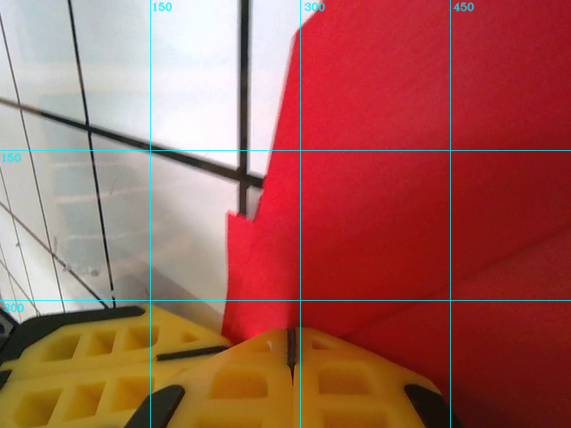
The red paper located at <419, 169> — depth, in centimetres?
6.0 cm
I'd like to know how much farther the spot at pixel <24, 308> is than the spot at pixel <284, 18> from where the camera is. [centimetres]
32.4 cm
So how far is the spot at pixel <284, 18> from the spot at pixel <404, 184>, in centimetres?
4.3 cm
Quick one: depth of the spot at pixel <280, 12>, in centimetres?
7.3 cm
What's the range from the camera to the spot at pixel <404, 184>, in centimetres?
6.2 cm
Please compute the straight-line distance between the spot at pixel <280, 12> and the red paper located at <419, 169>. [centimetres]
4.4 cm
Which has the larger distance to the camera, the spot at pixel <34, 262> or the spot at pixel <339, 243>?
the spot at pixel <34, 262>
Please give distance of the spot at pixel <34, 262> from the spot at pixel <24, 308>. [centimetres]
14.3 cm
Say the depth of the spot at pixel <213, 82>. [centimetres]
9.2 cm
